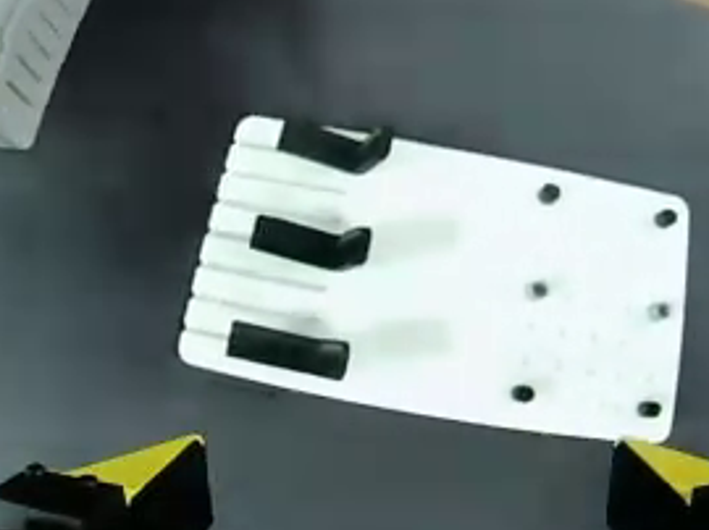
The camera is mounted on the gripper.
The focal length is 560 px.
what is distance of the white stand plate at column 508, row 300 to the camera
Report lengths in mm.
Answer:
321
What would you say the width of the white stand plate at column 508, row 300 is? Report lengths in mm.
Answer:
159
